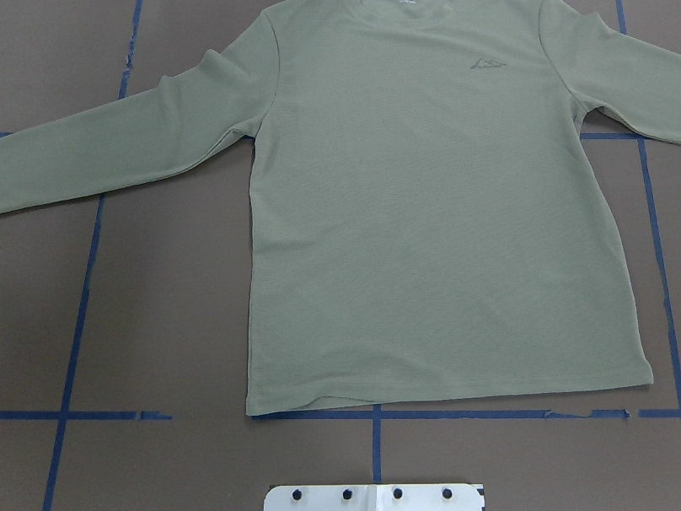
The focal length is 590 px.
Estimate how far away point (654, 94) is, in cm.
93.1
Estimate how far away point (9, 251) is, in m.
0.824
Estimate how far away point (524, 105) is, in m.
0.921
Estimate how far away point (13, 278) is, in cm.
81.6
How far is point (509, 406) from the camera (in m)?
0.763
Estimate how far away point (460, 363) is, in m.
0.785
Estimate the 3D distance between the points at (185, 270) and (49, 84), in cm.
39.3
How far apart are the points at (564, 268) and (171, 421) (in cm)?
56.1
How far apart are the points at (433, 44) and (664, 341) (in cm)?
56.1
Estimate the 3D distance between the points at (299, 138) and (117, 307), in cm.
34.7
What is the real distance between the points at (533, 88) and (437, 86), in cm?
15.1
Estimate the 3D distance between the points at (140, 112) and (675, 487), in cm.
90.4
